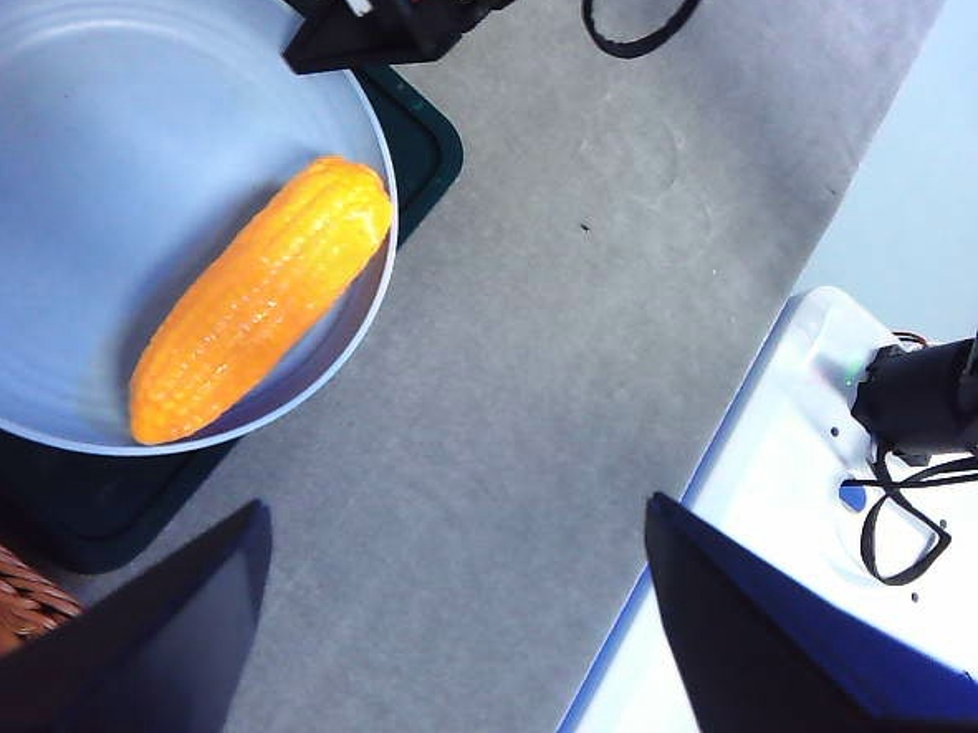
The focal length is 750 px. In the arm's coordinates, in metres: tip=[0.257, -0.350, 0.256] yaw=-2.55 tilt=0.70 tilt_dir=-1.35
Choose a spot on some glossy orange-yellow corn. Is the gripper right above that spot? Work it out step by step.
Glossy orange-yellow corn: at (300, 253)
Going straight down, the gripper lands at: (313, 544)
Error right in the image ≈ -0.018 m
Error up in the image ≈ 0.112 m
Image right, in the arm's axes = (cos(yaw), sin(yaw)) = (cos(-2.55), sin(-2.55)) = (-0.830, -0.558)
Image up, in the arm's axes = (-sin(yaw), cos(yaw)) = (0.558, -0.830)
Move = error right * image right + error up * image up = -0.018 * (-0.830, -0.558) + 0.112 * (0.558, -0.830) = (0.077, -0.083) m
New position = tip + move = (0.257, -0.350) + (0.077, -0.083) = (0.334, -0.433) m
Distance to move = sqrt(0.077^2 + (-0.083)^2) = 0.113 m
Lined up (within 0.02 m)? 0.113 >= 0.02, so no
